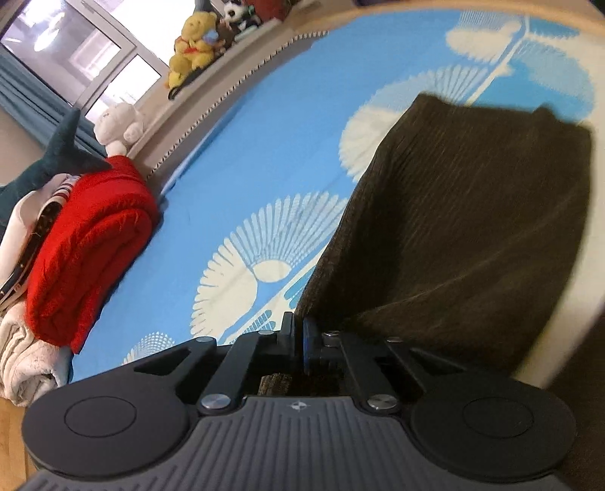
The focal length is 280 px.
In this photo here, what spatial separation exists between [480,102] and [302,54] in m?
0.68

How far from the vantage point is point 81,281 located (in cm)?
59.3

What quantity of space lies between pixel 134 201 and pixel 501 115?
73.4 cm

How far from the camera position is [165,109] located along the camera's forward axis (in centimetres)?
94.1

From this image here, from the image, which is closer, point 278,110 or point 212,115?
point 278,110

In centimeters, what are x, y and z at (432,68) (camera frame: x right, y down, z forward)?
(21.3, -29.6, 34.8)

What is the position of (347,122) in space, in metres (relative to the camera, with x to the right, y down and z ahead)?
(0.074, -0.202, 0.402)

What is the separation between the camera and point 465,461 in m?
0.03

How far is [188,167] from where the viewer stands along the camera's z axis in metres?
0.75

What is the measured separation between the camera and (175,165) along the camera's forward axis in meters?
0.84

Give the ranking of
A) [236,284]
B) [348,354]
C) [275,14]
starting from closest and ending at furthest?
[348,354], [236,284], [275,14]

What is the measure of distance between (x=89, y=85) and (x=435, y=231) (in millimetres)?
2090

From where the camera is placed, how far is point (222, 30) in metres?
0.94

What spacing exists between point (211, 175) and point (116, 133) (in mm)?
701

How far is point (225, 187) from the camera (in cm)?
52.8

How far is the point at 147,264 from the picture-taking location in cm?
59.6

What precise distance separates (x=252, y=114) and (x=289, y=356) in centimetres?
70.3

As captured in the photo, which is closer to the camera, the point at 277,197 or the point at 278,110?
the point at 277,197

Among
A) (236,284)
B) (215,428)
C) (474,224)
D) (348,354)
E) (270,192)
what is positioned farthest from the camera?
(270,192)

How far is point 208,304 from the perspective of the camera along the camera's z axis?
380 millimetres

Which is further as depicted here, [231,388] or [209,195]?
[209,195]

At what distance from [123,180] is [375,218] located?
736 millimetres

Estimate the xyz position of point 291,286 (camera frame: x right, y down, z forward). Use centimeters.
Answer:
(-0.9, 3.7, 30.8)
